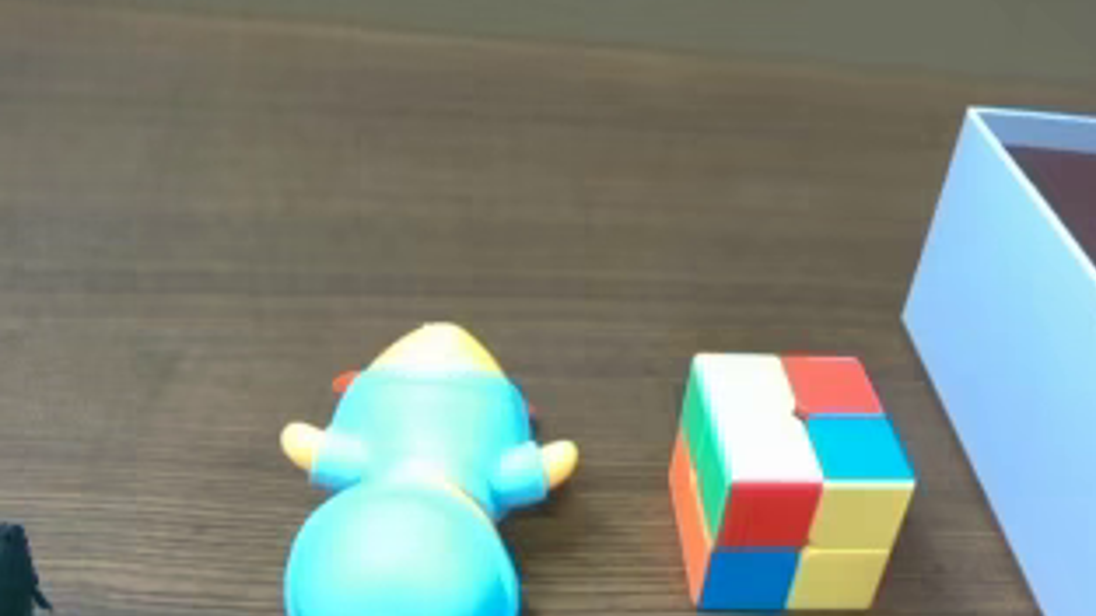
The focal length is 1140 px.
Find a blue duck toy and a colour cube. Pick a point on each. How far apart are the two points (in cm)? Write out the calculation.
Blue duck toy: pixel (400, 593), depth ≈ 24.7 cm
Colour cube: pixel (789, 470), depth ≈ 28.2 cm
Difference across the image ≈ 9.2 cm
Depth difference = 28.2 − 24.7 = 3.5 cm
Total distance = √(difference across the image² + depth difference²) = √(9.2² + 3.5²) = 9.8 cm
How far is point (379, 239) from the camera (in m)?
0.439
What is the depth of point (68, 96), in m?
0.511
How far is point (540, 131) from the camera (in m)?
0.533
